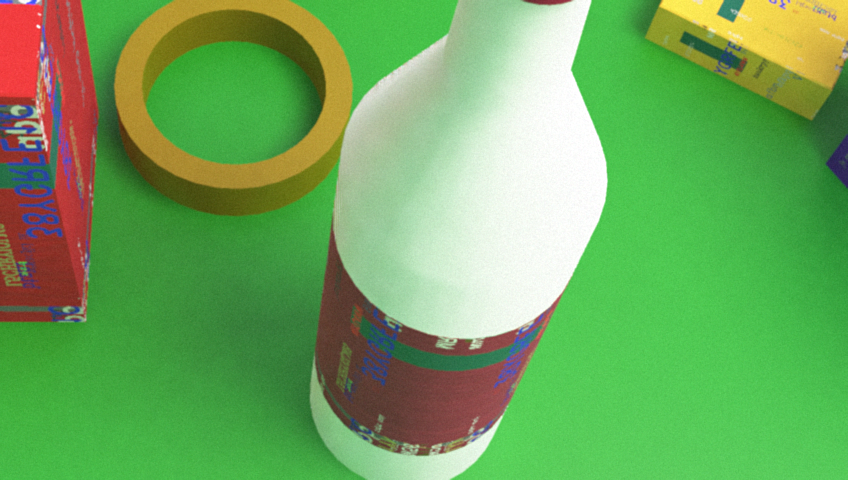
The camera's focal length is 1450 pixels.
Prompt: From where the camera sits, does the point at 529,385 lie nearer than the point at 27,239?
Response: No.

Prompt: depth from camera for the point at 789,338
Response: Roughly 23.9 inches from the viewpoint.

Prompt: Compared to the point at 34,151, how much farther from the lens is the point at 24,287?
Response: Estimated 3.5 inches.

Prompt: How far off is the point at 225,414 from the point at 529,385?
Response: Straight line: 4.8 inches.

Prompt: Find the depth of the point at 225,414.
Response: Depth: 22.2 inches.

